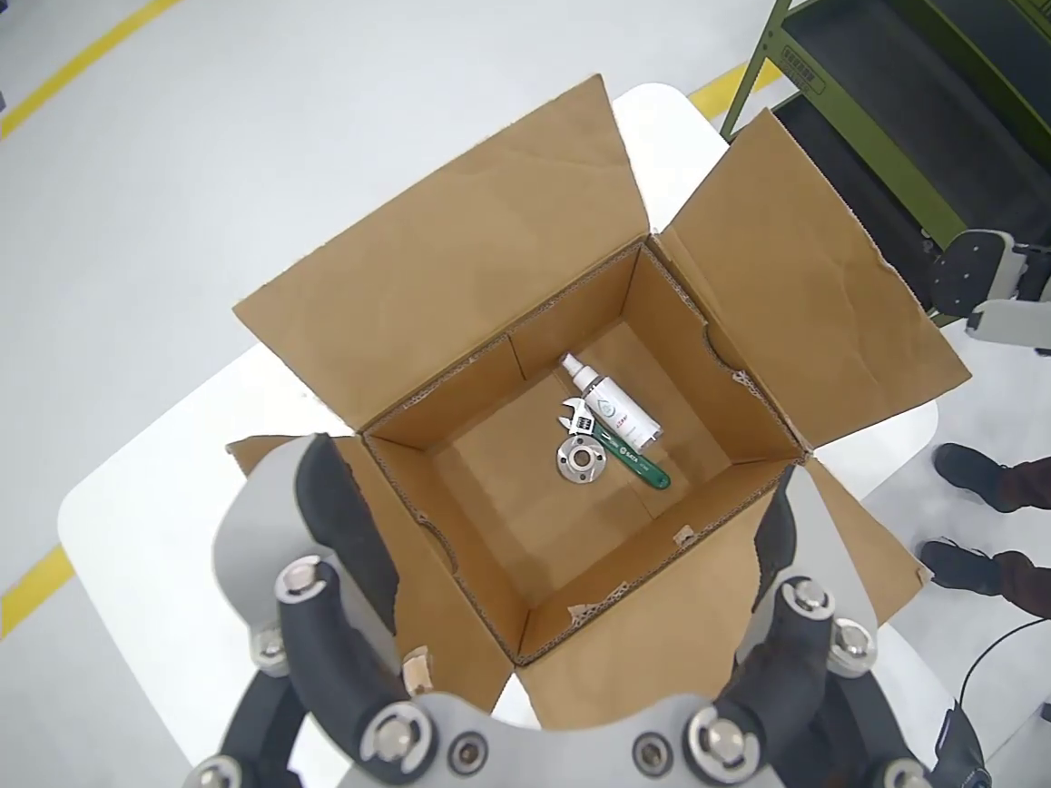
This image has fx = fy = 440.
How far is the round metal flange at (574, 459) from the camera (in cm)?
52.1
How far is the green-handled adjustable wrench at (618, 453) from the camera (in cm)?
51.8
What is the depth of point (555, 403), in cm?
52.6
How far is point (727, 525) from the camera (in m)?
0.362
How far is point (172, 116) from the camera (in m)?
1.247
